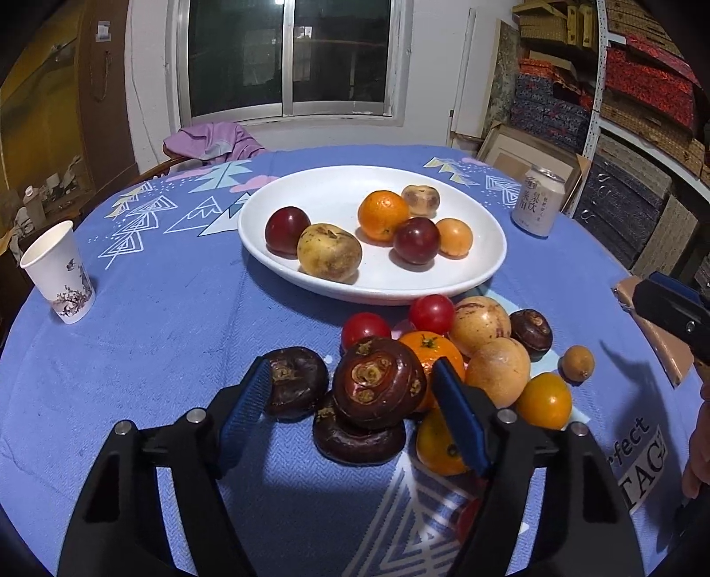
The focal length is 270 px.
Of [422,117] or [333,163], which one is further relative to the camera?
[422,117]

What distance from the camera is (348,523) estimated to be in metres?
0.095

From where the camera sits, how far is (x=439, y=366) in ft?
0.344

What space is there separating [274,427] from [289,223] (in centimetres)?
14.8

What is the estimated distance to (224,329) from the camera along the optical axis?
17.8 cm

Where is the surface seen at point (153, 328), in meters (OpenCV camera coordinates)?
(-0.154, 0.028, 0.171)

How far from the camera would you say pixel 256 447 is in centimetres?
12.1

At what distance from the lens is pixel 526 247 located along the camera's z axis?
0.947ft

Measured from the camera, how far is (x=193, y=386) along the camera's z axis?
0.467 ft

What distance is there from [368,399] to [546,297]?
0.725 feet

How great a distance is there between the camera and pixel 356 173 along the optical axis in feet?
1.111

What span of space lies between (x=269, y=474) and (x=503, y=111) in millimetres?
1833

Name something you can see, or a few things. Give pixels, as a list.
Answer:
- paper cup (58,271)
- white oval plate (484,266)

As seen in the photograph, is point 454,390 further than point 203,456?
Yes

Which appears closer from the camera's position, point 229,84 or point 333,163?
point 333,163

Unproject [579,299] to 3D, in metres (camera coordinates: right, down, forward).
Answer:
(0.247, 0.008, 0.219)

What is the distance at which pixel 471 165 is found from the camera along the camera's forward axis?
1.623ft

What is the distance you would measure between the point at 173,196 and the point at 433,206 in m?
0.384
